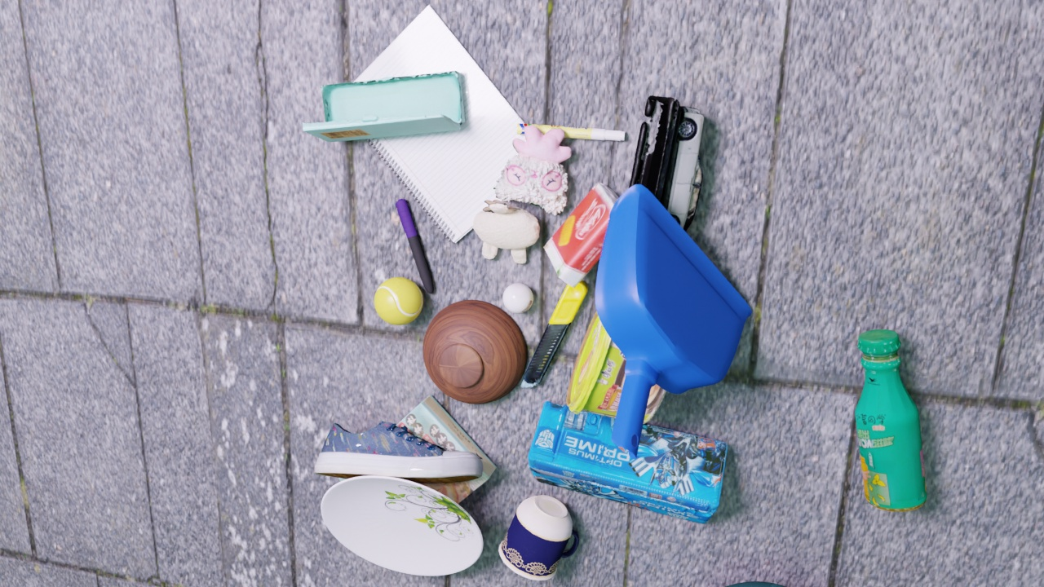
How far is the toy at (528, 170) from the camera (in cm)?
92.1
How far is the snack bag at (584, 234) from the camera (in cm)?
91.5
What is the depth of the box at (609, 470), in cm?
99.7
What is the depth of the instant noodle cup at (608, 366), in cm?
91.3
